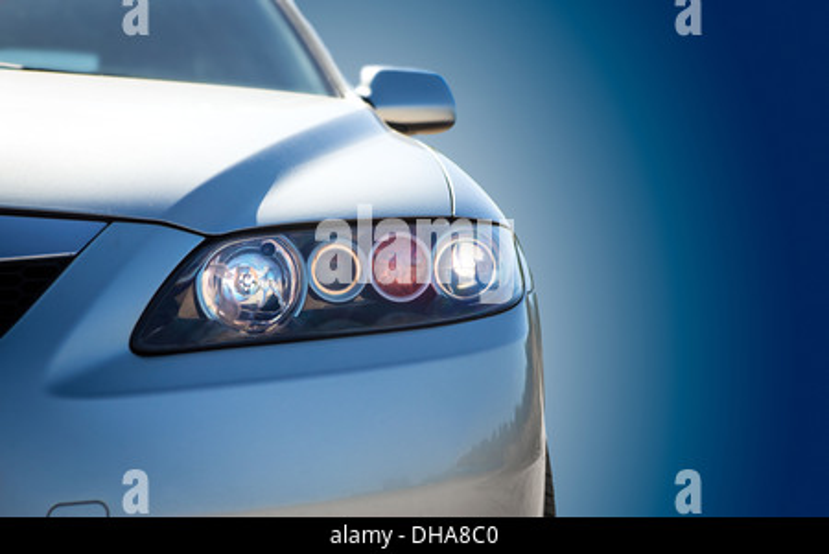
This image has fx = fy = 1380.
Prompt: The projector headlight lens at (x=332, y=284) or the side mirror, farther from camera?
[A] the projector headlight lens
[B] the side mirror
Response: [B] the side mirror

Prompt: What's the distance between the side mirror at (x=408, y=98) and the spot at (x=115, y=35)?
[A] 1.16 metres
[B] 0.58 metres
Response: [B] 0.58 metres

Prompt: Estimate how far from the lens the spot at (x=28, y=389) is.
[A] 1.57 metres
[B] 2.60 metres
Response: [A] 1.57 metres

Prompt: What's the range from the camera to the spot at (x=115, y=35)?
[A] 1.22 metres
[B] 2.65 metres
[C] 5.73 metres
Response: [B] 2.65 metres

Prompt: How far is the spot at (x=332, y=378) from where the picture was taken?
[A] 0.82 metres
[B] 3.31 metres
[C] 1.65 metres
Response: [C] 1.65 metres

